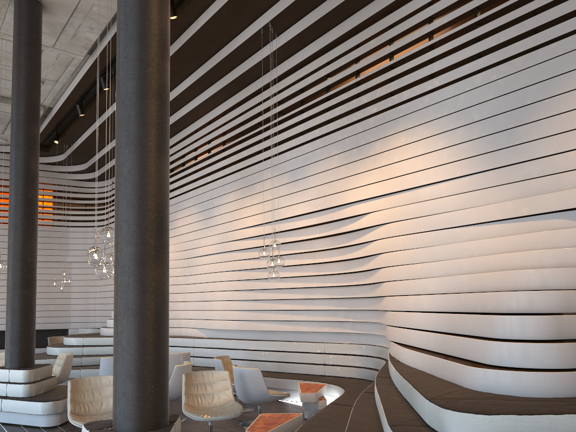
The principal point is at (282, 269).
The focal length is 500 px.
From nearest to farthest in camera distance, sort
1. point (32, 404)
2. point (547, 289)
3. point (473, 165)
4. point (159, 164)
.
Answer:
point (159, 164)
point (547, 289)
point (473, 165)
point (32, 404)

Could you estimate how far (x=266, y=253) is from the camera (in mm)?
6973

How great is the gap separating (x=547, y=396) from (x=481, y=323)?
30.8 inches

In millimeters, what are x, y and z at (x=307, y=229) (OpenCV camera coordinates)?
(382, -614, 7535)

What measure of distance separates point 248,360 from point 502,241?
5272 mm

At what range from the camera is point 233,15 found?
7265 mm

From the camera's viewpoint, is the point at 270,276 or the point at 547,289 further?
the point at 270,276

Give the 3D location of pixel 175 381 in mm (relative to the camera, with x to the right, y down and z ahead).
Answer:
(-1395, 1467, 6497)

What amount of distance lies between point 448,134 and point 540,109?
1000 mm

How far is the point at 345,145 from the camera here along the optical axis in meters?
6.73

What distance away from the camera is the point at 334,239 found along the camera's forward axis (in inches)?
283

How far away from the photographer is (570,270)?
390 cm

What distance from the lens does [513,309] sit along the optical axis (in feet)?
12.7

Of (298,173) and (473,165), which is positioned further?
(298,173)

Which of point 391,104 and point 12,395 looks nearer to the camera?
point 391,104

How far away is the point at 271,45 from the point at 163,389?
238 inches

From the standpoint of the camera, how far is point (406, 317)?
5.43 m

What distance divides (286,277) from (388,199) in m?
2.55

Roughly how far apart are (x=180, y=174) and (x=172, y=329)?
3353mm

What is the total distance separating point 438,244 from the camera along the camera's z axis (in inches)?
217

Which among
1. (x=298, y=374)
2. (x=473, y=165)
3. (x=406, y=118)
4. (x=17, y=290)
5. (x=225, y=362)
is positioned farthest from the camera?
(x=298, y=374)

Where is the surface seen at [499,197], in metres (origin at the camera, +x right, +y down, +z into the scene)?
(2.18, -0.73, 4.97)

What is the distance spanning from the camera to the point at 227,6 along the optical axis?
7.05 m
